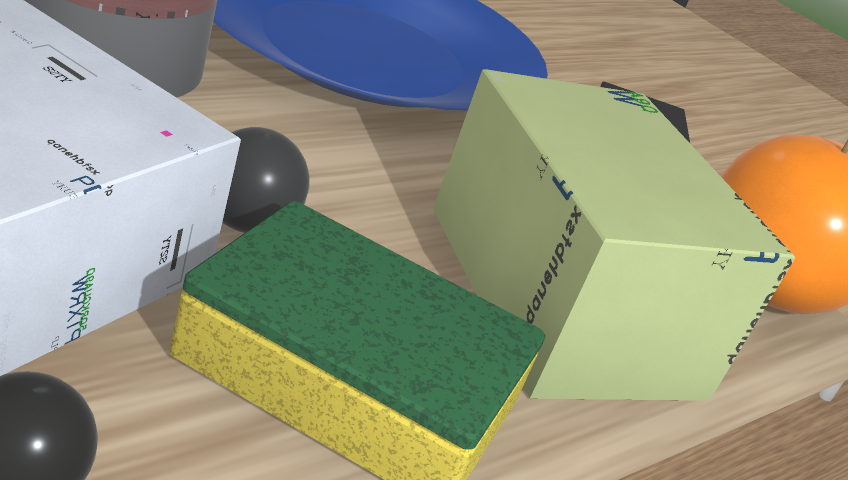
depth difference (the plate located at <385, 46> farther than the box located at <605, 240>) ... 249 millimetres.
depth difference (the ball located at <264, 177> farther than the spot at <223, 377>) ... 51 millimetres.
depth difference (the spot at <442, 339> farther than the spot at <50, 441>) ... 73 millimetres.
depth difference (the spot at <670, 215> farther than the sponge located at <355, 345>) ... 47 millimetres.
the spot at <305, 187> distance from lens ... 374 millimetres.
